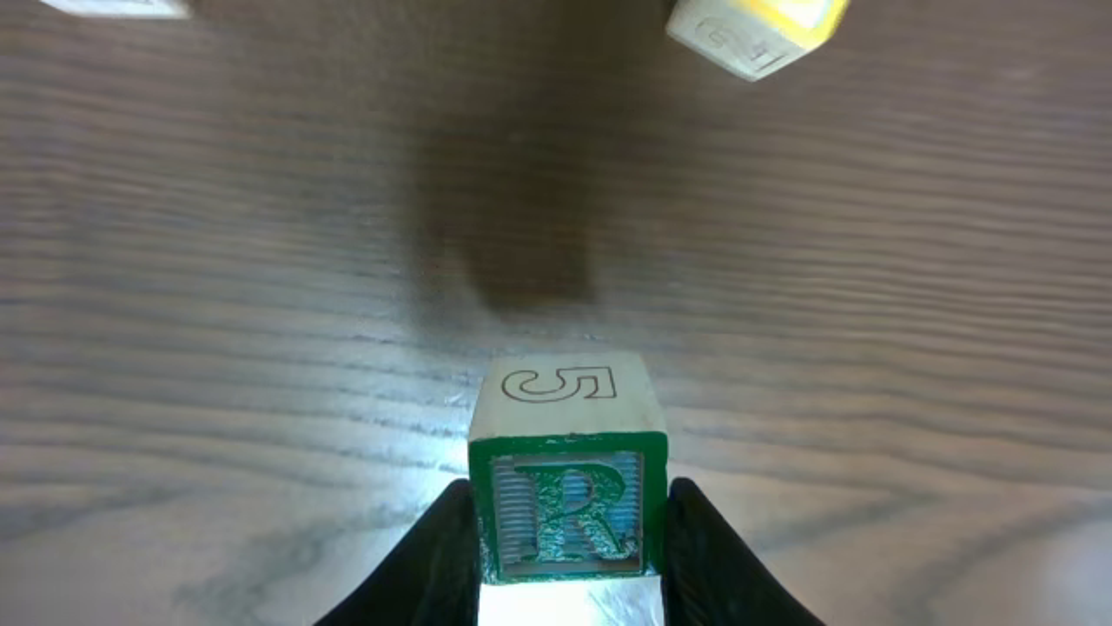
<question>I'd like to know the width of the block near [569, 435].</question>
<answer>3.0 cm.</answer>
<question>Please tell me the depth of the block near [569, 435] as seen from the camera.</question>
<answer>8.4 cm.</answer>
